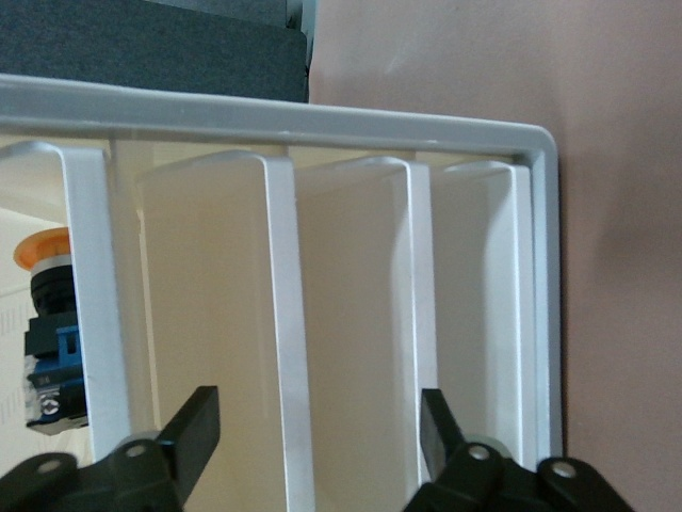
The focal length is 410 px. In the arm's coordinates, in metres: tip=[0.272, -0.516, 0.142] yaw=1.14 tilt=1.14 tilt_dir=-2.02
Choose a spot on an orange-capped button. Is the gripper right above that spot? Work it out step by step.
Orange-capped button: pixel (48, 320)
Going straight down, the gripper lands at: (318, 416)
Error right in the picture ≈ -0.034 m
Error up in the picture ≈ 0.043 m
Picture right, in the arm's axes = (cos(yaw), sin(yaw)) = (cos(1.14), sin(1.14)) = (0.418, 0.909)
Picture up, in the arm's axes = (-sin(yaw), cos(yaw)) = (-0.909, 0.418)
Move = error right × picture right + error up × picture up = -0.034 × (0.418, 0.909) + 0.043 × (-0.909, 0.418) = (-0.053, -0.013) m
New position = tip + move = (0.272, -0.516) + (-0.053, -0.013) = (0.219, -0.529) m
Length of the move = √((-0.053)² + (-0.013)²) = 0.055 m
Lined up (within 0.02 m)? 0.055 ≥ 0.02, so no
